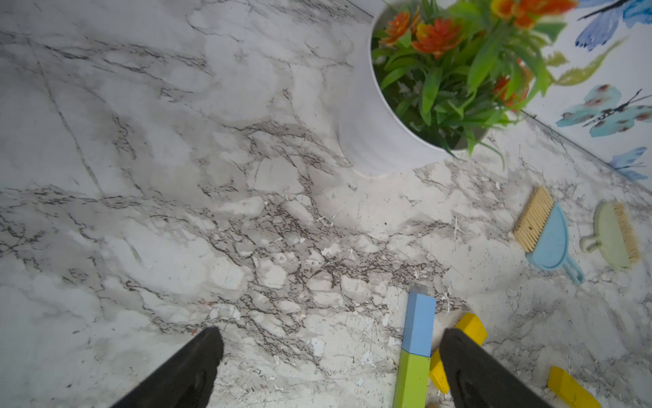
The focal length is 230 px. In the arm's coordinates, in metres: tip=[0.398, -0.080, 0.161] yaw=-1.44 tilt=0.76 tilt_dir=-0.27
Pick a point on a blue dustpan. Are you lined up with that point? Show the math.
Blue dustpan: at (548, 257)
Spot straight below the gripper: (278, 293)
Offset right in the picture ≈ 0.423 m
Offset up in the picture ≈ 0.034 m
Picture right, in the arm's axes = (cos(yaw), sin(yaw)) = (cos(-1.44), sin(-1.44)) = (0.130, -0.991)
Picture up, in the arm's axes = (-sin(yaw), cos(yaw)) = (0.991, 0.130)
Move = offset right × picture right + offset up × picture up = 0.423 × (0.130, -0.991) + 0.034 × (0.991, 0.130) = (0.089, -0.415) m
Goal = tip + move = (0.398, -0.080) + (0.089, -0.415) = (0.487, -0.495) m
Length of the move = √(0.089² + (-0.415)²) = 0.424 m
Lined up (within 0.02 m)? 0.424 ≥ 0.02, so no
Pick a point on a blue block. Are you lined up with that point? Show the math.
Blue block: at (419, 316)
Spot straight below the gripper: (278, 293)
Offset right in the picture ≈ 0.160 m
Offset up in the picture ≈ -0.029 m
Picture right, in the arm's axes = (cos(yaw), sin(yaw)) = (cos(-1.44), sin(-1.44)) = (0.130, -0.991)
Picture up, in the arm's axes = (-sin(yaw), cos(yaw)) = (0.991, 0.130)
Move = offset right × picture right + offset up × picture up = 0.160 × (0.130, -0.991) + (-0.029) × (0.991, 0.130) = (-0.008, -0.162) m
Goal = tip + move = (0.398, -0.080) + (-0.008, -0.162) = (0.390, -0.242) m
Length of the move = √((-0.008)² + (-0.162)²) = 0.162 m
Lined up (within 0.02 m)? 0.162 ≥ 0.02, so no
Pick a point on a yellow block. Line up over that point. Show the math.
Yellow block: at (562, 383)
Spot straight below the gripper: (278, 293)
Offset right in the picture ≈ 0.395 m
Offset up in the picture ≈ -0.129 m
Picture right, in the arm's axes = (cos(yaw), sin(yaw)) = (cos(-1.44), sin(-1.44)) = (0.130, -0.991)
Picture up, in the arm's axes = (-sin(yaw), cos(yaw)) = (0.991, 0.130)
Move = offset right × picture right + offset up × picture up = 0.395 × (0.130, -0.991) + (-0.129) × (0.991, 0.130) = (-0.076, -0.408) m
Goal = tip + move = (0.398, -0.080) + (-0.076, -0.408) = (0.322, -0.488) m
Length of the move = √((-0.076)² + (-0.408)²) = 0.415 m
Lined up already (within 0.02 m)? 0.415 ≥ 0.02, so no
